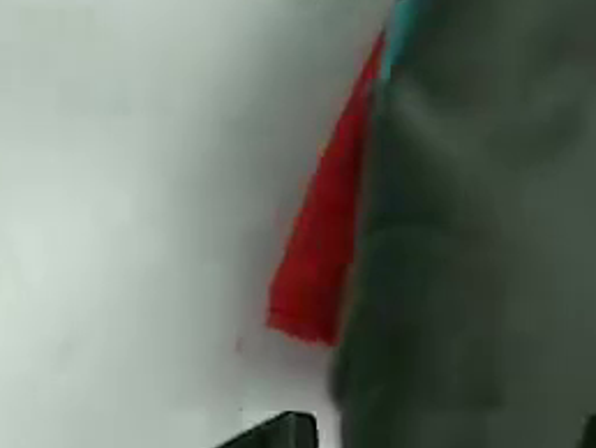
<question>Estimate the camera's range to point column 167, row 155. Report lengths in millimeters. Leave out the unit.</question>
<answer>247</answer>
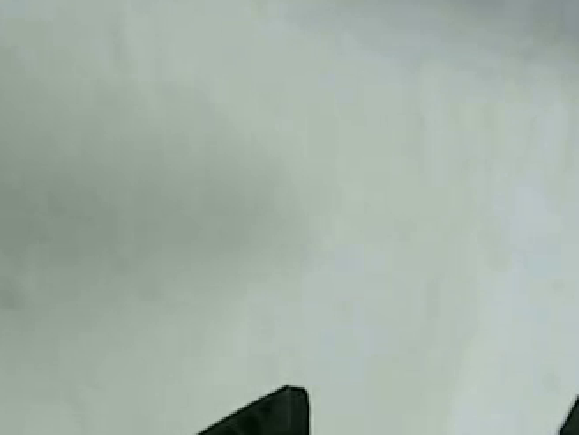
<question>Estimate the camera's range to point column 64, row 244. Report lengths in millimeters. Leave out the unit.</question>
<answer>180</answer>
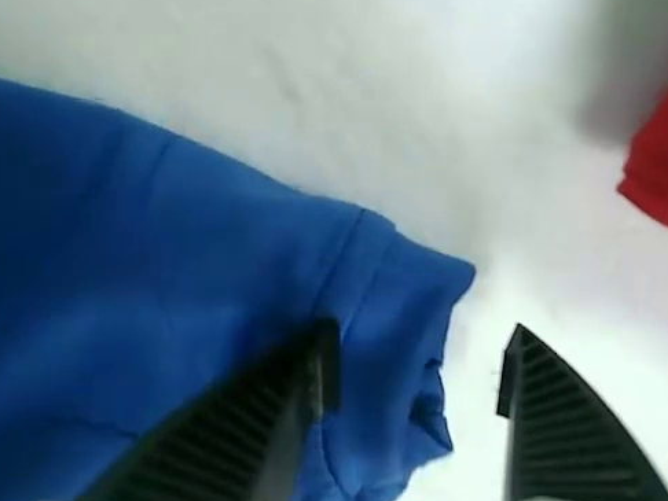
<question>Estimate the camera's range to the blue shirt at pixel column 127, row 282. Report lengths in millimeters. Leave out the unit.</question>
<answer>131</answer>
